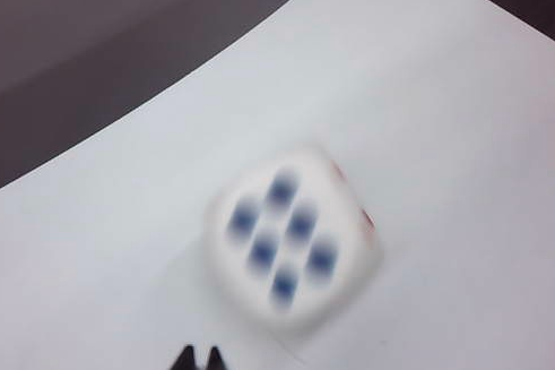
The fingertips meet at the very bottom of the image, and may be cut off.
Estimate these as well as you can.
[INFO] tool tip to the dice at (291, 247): 11 inches
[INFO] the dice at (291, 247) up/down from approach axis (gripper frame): down by 6 inches
